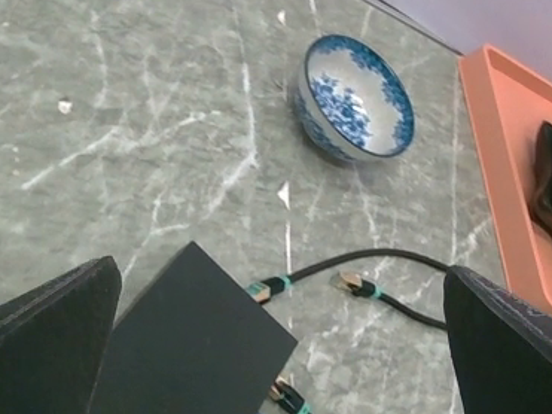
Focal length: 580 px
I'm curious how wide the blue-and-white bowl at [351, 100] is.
about 115 millimeters
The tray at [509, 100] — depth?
about 738 millimeters
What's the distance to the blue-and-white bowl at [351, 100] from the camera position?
about 543 millimeters
